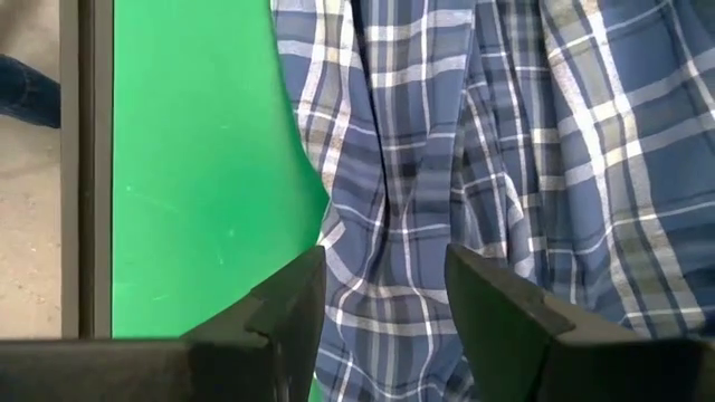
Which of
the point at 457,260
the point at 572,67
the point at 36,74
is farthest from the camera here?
the point at 36,74

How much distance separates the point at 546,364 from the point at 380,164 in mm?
110

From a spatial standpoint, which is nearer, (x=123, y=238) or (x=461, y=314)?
(x=461, y=314)

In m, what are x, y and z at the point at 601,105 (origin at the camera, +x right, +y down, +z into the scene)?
(0.104, -0.041, 0.151)

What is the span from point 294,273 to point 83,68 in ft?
0.50

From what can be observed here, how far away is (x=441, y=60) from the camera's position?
0.484ft

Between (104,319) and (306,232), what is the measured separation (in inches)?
4.04

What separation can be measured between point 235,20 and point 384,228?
0.12 m

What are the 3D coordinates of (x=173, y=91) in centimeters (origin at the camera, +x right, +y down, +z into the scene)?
(-8.5, -5.2, 16.7)

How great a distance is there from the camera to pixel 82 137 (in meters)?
0.16

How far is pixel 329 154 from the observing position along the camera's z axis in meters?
0.16

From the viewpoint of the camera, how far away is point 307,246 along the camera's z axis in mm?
187

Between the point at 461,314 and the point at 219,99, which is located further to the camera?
the point at 219,99

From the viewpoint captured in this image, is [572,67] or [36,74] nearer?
[572,67]

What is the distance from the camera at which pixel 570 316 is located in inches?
2.44

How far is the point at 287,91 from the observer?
0.532 feet

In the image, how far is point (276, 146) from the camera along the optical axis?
180 mm

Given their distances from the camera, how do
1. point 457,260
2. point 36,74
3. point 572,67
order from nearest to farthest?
1. point 457,260
2. point 572,67
3. point 36,74

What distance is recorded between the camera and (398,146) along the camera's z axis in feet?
0.52

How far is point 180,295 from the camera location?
0.17 meters

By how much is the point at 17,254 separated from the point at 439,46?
3.766ft

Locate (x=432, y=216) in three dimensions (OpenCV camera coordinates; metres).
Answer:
(0.032, 0.006, 0.151)

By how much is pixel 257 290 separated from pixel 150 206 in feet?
0.41
